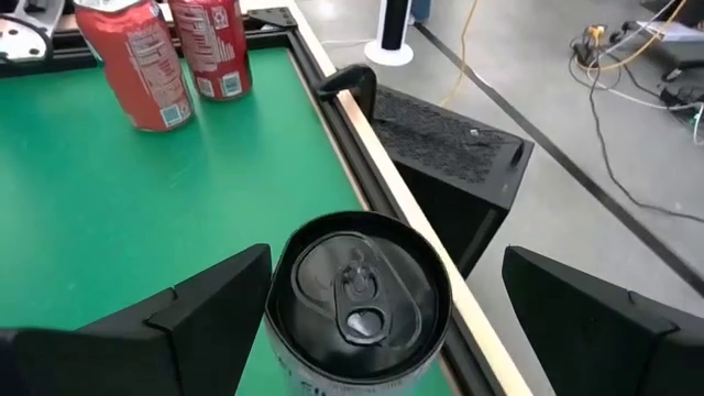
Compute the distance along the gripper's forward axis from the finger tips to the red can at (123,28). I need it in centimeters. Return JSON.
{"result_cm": 21.7}
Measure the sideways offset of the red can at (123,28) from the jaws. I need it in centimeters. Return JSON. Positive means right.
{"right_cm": -19.7}
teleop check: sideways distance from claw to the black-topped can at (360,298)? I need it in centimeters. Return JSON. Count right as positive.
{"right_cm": -0.9}
